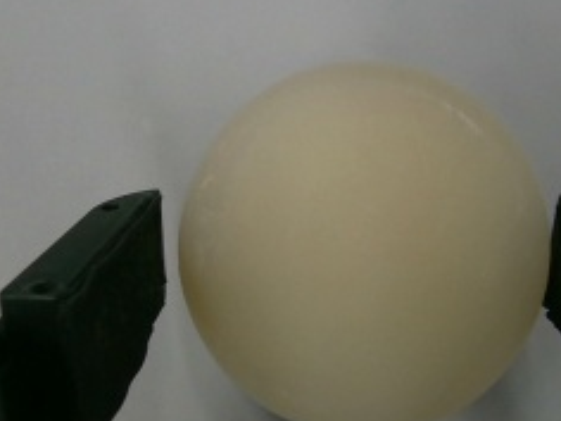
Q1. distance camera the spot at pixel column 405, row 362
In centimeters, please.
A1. About 8.8 cm.

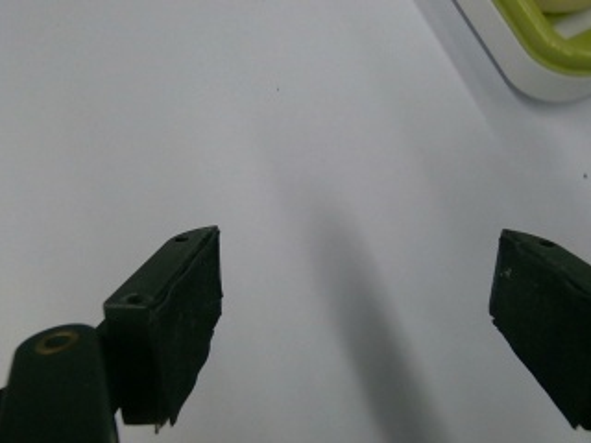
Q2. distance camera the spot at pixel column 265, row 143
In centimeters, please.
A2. About 18.1 cm.

